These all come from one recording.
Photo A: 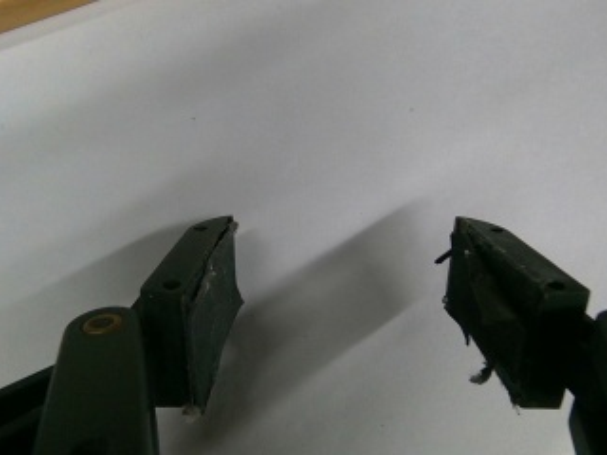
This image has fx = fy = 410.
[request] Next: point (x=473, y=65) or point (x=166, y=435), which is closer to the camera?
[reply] point (x=166, y=435)
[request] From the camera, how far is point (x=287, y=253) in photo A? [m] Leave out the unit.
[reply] 0.115
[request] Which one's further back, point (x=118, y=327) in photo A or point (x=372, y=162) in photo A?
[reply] point (x=372, y=162) in photo A
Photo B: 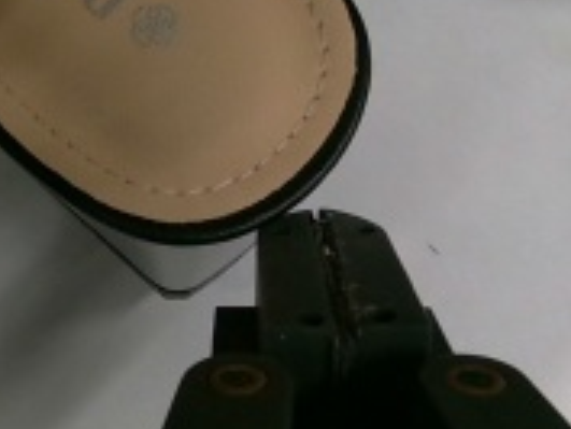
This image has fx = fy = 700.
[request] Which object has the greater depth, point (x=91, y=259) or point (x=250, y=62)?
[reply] point (x=91, y=259)
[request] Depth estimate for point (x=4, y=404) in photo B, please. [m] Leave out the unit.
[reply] 0.152
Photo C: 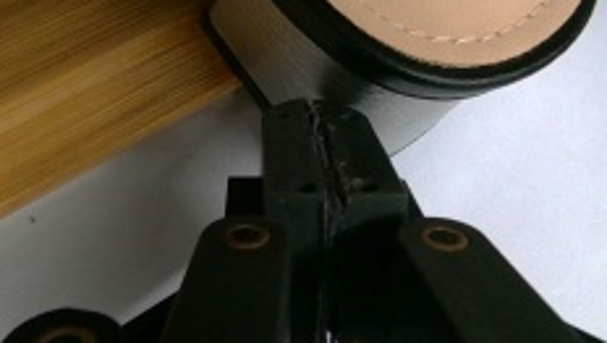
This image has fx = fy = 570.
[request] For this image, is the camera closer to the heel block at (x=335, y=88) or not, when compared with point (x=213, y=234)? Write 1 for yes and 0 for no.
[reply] 0
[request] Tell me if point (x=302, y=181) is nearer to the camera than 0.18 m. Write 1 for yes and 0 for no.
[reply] 1
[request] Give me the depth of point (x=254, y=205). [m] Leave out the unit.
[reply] 0.086
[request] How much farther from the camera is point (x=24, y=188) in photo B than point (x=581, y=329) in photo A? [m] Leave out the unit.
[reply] 0.093
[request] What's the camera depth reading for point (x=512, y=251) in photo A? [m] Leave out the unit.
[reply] 0.078
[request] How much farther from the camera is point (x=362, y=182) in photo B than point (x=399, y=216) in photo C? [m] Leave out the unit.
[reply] 0.095
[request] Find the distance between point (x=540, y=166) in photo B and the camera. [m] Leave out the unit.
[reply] 0.184
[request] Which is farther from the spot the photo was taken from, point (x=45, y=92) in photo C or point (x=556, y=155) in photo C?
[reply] point (x=556, y=155) in photo C
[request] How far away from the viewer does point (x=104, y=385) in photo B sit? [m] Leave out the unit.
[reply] 0.157
